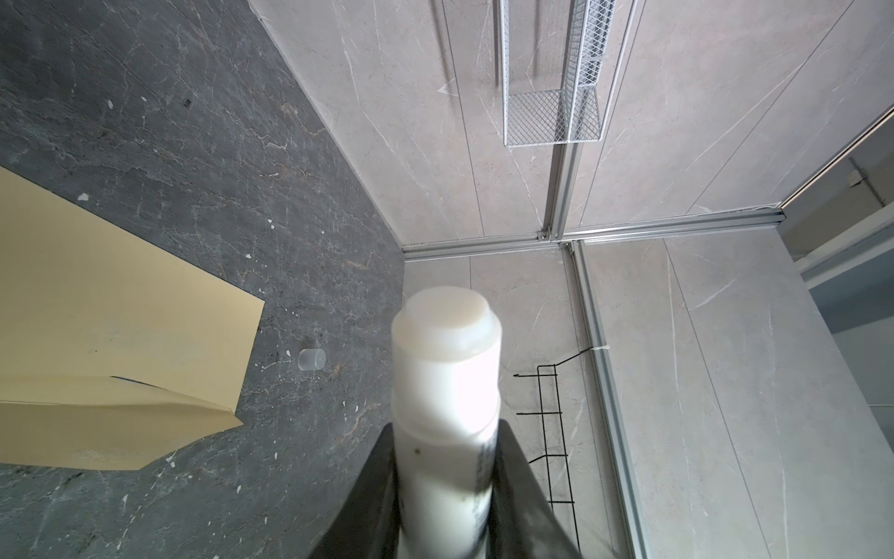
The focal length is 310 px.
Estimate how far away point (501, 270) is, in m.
0.863
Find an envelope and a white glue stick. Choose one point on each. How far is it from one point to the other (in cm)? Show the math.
Envelope: pixel (128, 332), depth ≈ 22.6 cm
White glue stick: pixel (445, 327), depth ≈ 6.0 cm
Difference in the image plane ≈ 23.2 cm
Depth difference = 22.6 - 6.0 = 16.6 cm
Total distance = sqrt(difference in the image plane^2 + depth difference^2) = sqrt(23.2^2 + 16.6^2) = 28.5 cm
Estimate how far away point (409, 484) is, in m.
0.068
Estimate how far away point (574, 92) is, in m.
0.364
